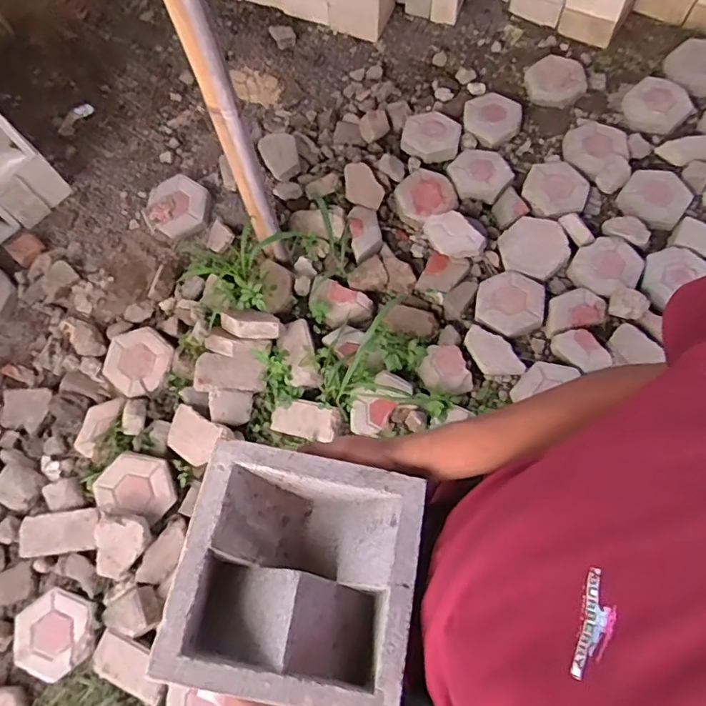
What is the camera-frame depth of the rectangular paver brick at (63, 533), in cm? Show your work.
Opposite edges: (18, 538), (95, 527)
Actual size across the line of sight ≈ 21.5 cm
Apparent size = √((95 − 18)² + (538 − 527)²) = 78 px
Focal length ≈ 540 px
Depth = focal length × actual size ÷ apparent size = 540 × 21.5 ÷ 78 = 148.8 cm
